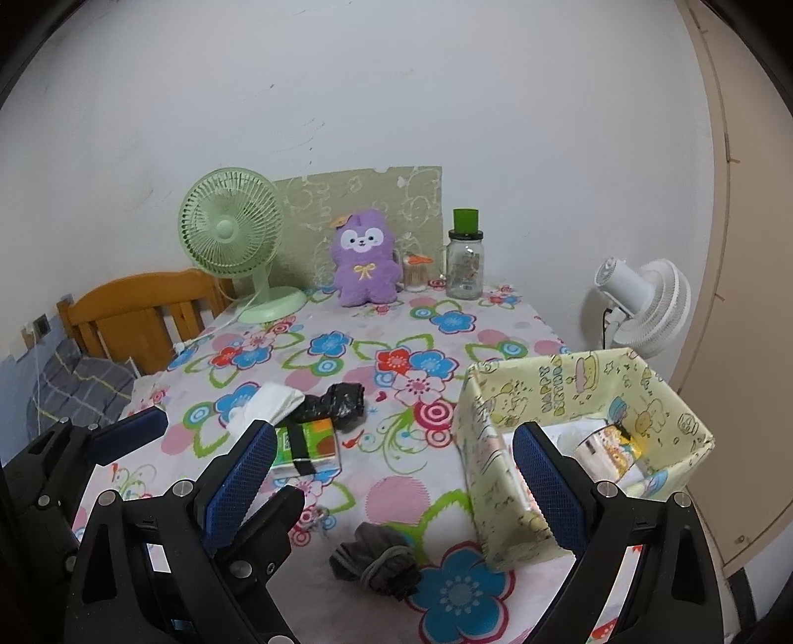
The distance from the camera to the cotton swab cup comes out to 66 centimetres.
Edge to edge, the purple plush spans 13 centimetres.
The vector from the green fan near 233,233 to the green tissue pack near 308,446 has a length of 40 centimetres.
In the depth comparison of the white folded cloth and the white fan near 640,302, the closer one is the white folded cloth.
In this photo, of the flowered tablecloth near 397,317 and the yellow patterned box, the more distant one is the flowered tablecloth.
